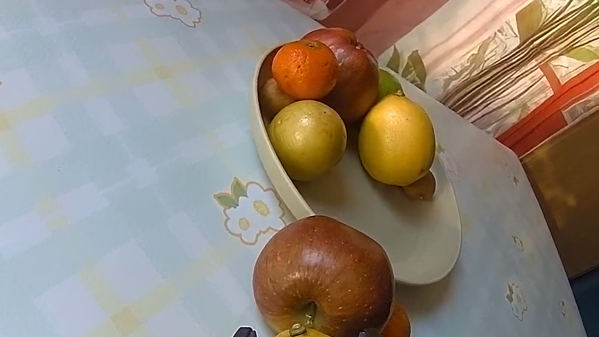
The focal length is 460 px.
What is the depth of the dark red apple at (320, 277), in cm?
18.8
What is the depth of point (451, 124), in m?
0.498
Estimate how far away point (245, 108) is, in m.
0.263
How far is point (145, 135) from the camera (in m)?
0.205
